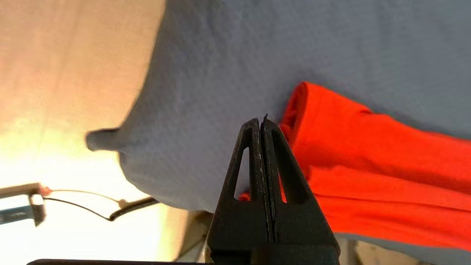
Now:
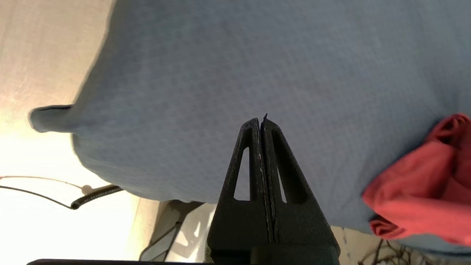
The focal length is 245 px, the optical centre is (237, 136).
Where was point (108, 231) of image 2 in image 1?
[141, 243]
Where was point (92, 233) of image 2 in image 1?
[126, 244]
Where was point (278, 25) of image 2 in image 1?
[287, 59]
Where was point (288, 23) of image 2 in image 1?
[295, 57]
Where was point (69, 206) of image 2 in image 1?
[107, 218]
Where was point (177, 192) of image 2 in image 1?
[203, 202]
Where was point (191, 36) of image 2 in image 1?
[215, 72]
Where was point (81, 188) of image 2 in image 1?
[118, 202]
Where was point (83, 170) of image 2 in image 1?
[120, 185]
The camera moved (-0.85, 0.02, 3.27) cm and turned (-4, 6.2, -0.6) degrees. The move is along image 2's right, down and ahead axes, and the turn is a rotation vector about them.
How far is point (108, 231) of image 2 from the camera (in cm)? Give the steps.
Same point in image 1: (141, 243)
Lens distortion: small
Corrected for the turn = (141, 243) rotated by (4, -6.2, 0.6) degrees = (111, 227)
Disparity in y = 227 - 231 = -4 px, too small to triangulate
Estimated depth ≈ 72.8 cm
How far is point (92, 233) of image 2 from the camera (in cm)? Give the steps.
Same point in image 1: (126, 244)
Lens distortion: small
Corrected for the turn = (126, 244) rotated by (4, -6.2, 0.6) degrees = (95, 228)
Disparity in y = 228 - 233 = -5 px, too small to triangulate
Estimated depth ≈ 71.3 cm
